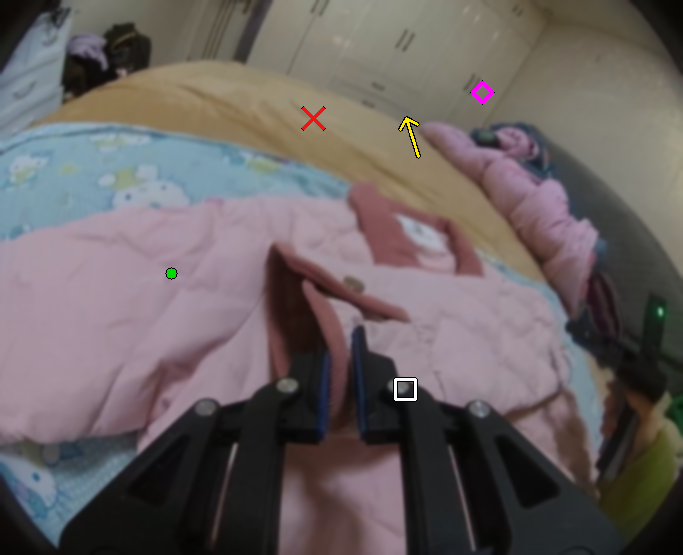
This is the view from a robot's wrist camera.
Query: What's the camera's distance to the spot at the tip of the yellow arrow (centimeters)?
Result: roughly 218.5cm
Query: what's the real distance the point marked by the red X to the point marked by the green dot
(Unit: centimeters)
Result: roughly 66.8cm
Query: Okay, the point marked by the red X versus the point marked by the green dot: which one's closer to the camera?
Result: the point marked by the green dot
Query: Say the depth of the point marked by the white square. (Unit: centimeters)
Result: roughly 7.4cm
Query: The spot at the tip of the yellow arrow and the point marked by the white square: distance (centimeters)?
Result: roughly 268.2cm
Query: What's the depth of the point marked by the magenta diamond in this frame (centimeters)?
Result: roughly 192.3cm
